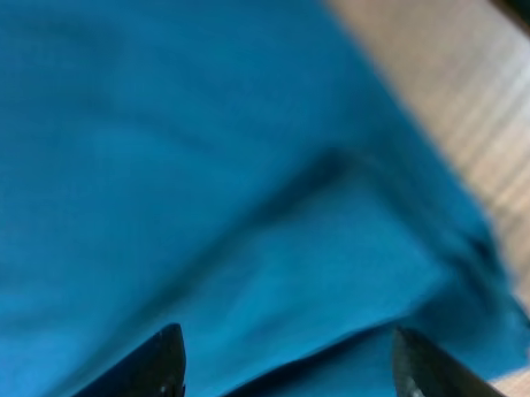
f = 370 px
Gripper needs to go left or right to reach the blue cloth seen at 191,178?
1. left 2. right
1
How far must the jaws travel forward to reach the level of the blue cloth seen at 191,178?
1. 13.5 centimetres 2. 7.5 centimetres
2
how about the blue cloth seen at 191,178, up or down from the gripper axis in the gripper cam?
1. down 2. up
2
